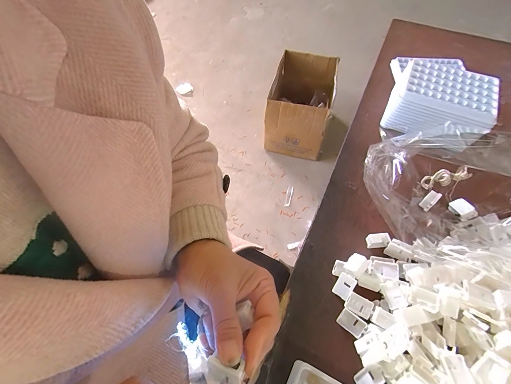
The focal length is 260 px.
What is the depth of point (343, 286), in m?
0.299
